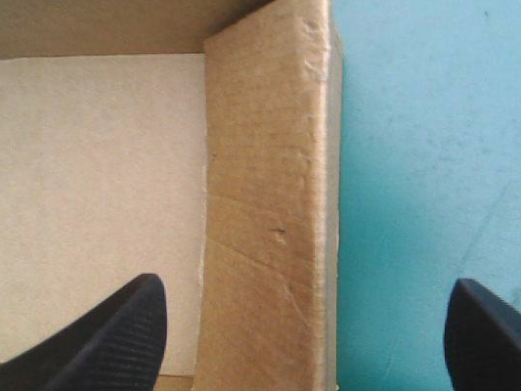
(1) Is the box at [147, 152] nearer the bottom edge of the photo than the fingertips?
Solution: no
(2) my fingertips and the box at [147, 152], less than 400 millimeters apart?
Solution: yes
